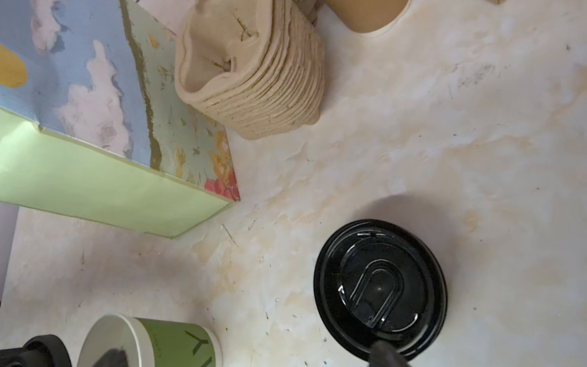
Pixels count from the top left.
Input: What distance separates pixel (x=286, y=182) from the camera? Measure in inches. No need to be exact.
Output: approximately 14 in
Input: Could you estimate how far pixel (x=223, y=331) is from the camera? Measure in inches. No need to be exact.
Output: approximately 14 in
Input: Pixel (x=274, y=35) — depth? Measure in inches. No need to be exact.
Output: approximately 10 in
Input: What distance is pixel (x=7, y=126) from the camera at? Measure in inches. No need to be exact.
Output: approximately 8 in
